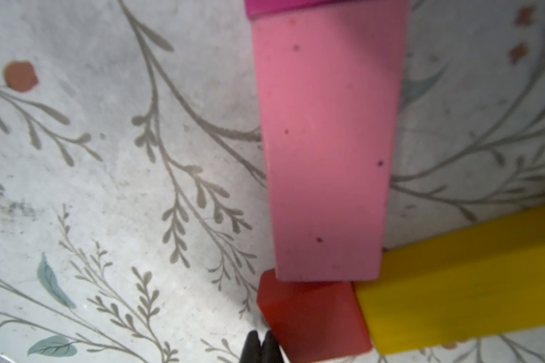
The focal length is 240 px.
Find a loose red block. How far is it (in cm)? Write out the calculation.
Location: (314, 320)
Endpoints: (265, 320), (358, 304)
Apparent size = sqrt((358 - 265)^2 + (320 - 304)^2) = 94 px
Actual size ≈ 2.8 cm
Depth = focal length * actual size / apparent size = 240 * 2.8 / 94 = 7.1 cm
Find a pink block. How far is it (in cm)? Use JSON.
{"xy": [328, 147], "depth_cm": 5.3}
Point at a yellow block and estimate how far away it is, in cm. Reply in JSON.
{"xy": [480, 288], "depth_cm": 6.4}
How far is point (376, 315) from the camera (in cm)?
7.2
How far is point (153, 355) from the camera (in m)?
0.12
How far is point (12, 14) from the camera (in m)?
0.06
